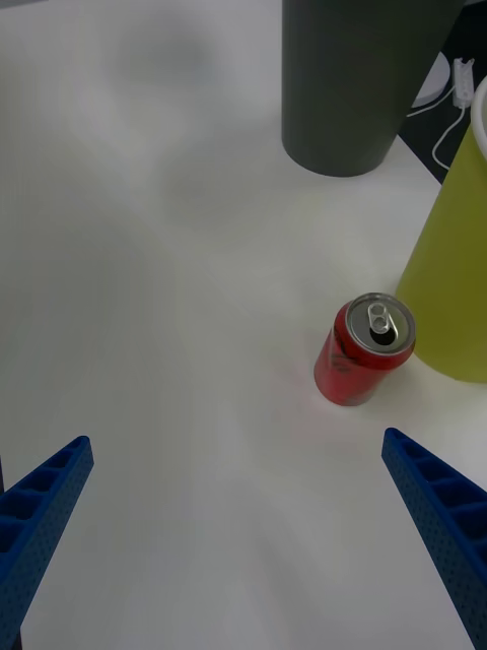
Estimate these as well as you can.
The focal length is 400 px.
What distance separates point (x=442, y=164) from the camera? Report lengths in cm. Say it as you would aloud.
One hundred sixty-four centimetres.
What distance separates point (x=331, y=306) from the camera? Report lengths in cm. Say it as you would aloud.
Forty-five centimetres.
What distance separates point (x=223, y=340) from the camera? Report lengths in cm. Say it as you would aloud.
Forty-two centimetres.
What distance separates point (x=335, y=198) from the camera? Report lengths in cm. Say it as you would aloud.
Fifty-three centimetres.
What distance separates point (x=221, y=567) from the camera? Report lengths in cm. Say it as you would aloud.
Thirty-two centimetres.
What distance separates point (x=296, y=376) from the camera? Report lengths in cm. Say it as you would aloud.
Forty-one centimetres.
the camera and point (x=278, y=451) less than 80 centimetres apart? Answer yes or no.
Yes.
How much distance lies between point (x=335, y=198) and point (x=223, y=340), point to point? Report lengths in cm. Say it as you would aloud.
Twenty-six centimetres.
